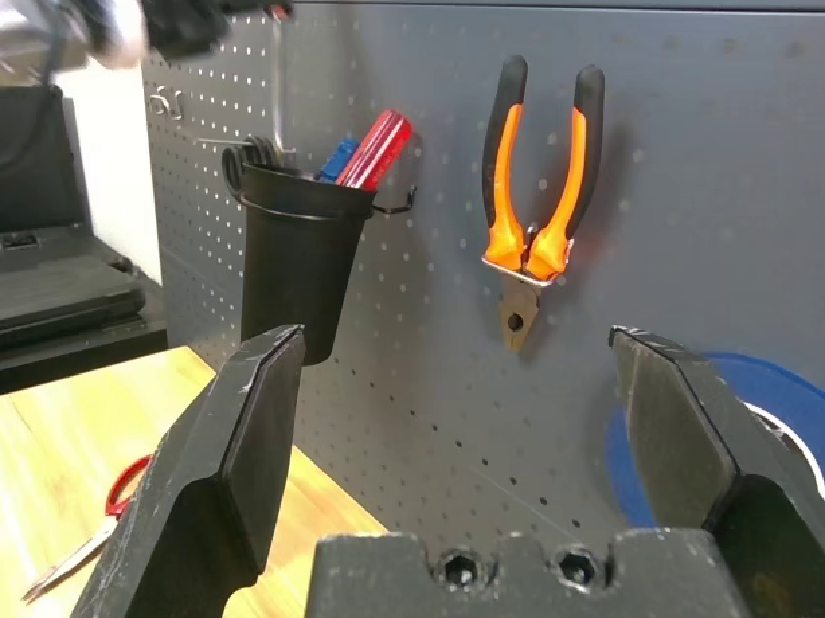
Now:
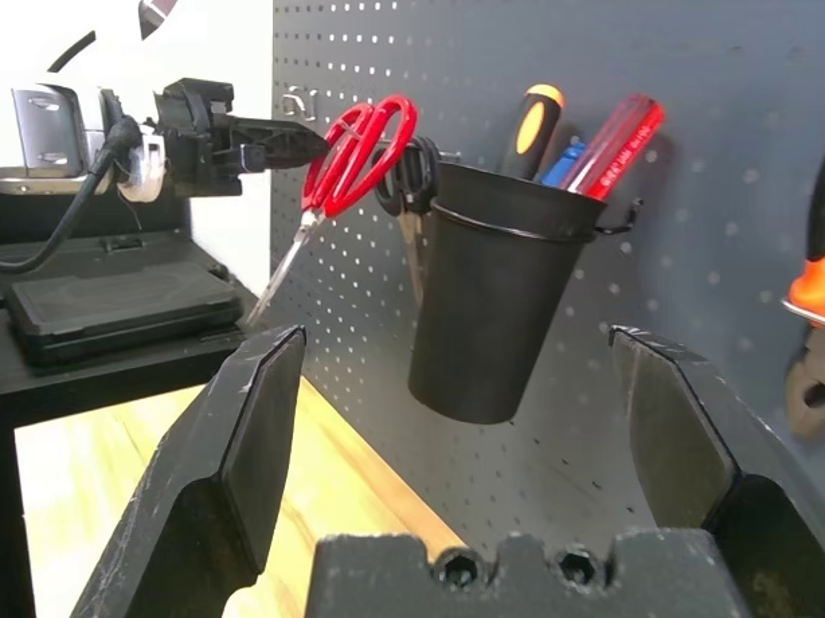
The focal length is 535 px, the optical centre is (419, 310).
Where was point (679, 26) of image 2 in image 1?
[422, 53]
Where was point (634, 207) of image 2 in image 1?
[411, 192]
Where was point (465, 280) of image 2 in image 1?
[266, 254]
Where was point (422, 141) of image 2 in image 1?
[258, 140]
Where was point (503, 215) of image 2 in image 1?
[286, 204]
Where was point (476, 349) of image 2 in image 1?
[281, 307]
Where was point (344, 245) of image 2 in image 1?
[217, 231]
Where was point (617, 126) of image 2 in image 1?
[381, 131]
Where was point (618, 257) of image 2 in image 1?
[405, 230]
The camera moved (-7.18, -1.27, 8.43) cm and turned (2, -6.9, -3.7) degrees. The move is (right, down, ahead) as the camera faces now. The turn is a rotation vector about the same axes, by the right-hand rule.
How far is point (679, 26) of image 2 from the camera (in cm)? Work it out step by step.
Same point in image 1: (422, 53)
Lens distortion: small
With the camera's turn undone = (422, 53) rotated by (-2, 6.9, 3.7) degrees = (502, 76)
Parallax in x = 502 - 679 = -177 px
Pixels from centre = 502 - 419 = 83 px
Depth = (focal length · move right - pixels from centre · move ahead) / parallax = (535 · (-7.18) - 83 · 8.43) / (-177) = (-3841.3 - 699.69) / (-177) = -4540.99 / (-177) = 25.7 cm
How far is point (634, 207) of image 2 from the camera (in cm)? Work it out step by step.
Same point in image 1: (411, 192)
Lens distortion: small
With the camera's turn undone = (411, 192) rotated by (-2, 6.9, 3.7) degrees = (482, 213)
Parallax in x = 482 - 634 = -152 px
Pixels from centre = 482 - 419 = 63 px
Depth = (focal length · move right - pixels from centre · move ahead) / parallax = (535 · (-7.18) - 63 · 8.43) / (-152) = (-3841.3 - 531.09) / (-152) = -4372.39 / (-152) = 28.8 cm
